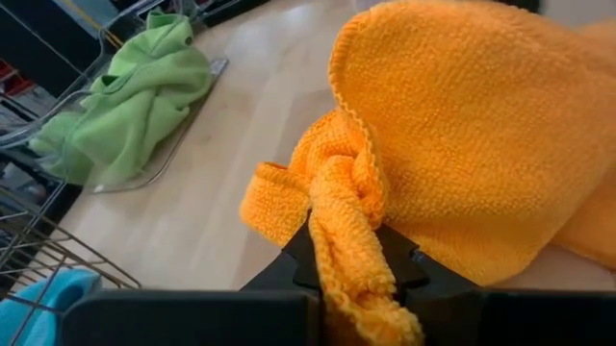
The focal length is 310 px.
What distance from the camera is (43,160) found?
0.338 meters

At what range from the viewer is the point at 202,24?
41.7cm

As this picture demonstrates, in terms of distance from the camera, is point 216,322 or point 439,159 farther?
point 439,159

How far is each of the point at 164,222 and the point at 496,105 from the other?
271 mm

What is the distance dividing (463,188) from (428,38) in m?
0.047

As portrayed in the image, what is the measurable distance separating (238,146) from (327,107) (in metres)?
0.094

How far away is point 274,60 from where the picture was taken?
0.383 meters

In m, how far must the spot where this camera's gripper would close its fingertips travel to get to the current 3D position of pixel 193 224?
0.185

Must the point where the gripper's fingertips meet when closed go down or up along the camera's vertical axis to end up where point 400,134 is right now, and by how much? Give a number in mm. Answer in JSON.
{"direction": "up", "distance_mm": 33}

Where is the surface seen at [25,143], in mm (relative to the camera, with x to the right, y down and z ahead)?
(-309, -35, 334)

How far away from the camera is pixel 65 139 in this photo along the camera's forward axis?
32.4 cm

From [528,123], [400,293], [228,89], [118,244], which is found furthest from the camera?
[228,89]

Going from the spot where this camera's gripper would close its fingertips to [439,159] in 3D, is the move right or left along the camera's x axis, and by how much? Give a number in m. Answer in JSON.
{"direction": "right", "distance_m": 0.031}

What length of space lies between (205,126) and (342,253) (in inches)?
12.71

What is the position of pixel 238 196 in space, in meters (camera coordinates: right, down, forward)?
(-0.059, 0.016, 0.255)

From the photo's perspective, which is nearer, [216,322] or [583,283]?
[216,322]

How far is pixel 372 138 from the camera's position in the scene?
9.1cm

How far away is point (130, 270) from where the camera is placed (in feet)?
0.853

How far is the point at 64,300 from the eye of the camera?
0.621 ft

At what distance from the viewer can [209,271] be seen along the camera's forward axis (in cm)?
21.9

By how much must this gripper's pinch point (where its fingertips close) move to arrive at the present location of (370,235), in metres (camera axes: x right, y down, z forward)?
(0.004, -0.005, -0.037)

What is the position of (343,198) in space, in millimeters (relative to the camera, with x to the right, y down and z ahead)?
(9, 6, 83)

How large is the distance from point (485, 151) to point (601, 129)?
0.126ft

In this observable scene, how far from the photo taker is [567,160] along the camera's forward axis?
9.6cm

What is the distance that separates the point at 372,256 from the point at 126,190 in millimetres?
360

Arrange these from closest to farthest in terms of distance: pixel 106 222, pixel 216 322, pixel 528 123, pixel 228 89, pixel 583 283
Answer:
pixel 216 322
pixel 528 123
pixel 583 283
pixel 106 222
pixel 228 89
